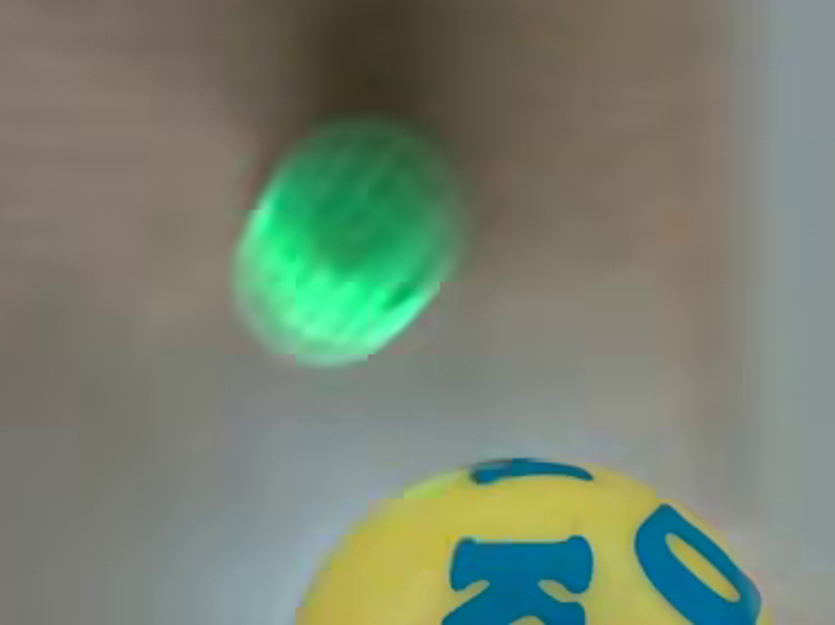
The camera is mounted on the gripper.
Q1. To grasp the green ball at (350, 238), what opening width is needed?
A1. 0.053 meters.

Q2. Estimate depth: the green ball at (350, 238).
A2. 0.193 meters.

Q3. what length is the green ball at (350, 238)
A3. 0.077 meters.

